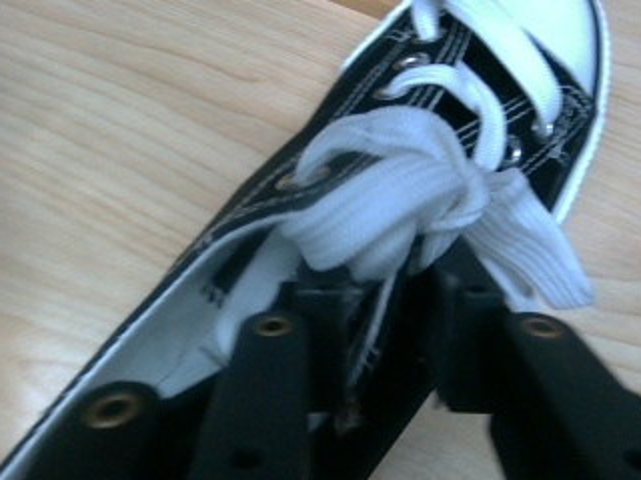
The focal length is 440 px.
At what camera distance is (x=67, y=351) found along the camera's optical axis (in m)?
0.144

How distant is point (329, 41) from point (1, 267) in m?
0.152

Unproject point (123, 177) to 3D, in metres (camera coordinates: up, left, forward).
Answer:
(0.023, 0.073, 0.164)

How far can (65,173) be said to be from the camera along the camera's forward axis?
0.536 ft

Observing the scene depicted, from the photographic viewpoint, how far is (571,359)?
6.3 centimetres

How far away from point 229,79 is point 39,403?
13.4 centimetres

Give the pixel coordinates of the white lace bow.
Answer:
[415, 197]

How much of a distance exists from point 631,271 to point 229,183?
0.524 ft

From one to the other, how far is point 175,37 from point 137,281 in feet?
0.344

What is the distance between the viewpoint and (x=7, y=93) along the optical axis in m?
0.173

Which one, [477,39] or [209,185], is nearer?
[477,39]

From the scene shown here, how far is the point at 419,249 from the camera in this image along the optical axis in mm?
92

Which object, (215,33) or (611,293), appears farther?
(215,33)

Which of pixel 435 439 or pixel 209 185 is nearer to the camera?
pixel 435 439

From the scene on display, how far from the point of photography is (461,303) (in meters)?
0.077

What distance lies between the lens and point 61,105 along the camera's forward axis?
172 mm

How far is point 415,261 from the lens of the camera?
9.3 centimetres

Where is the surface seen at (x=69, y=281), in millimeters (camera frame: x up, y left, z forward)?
(-14, 86, 151)
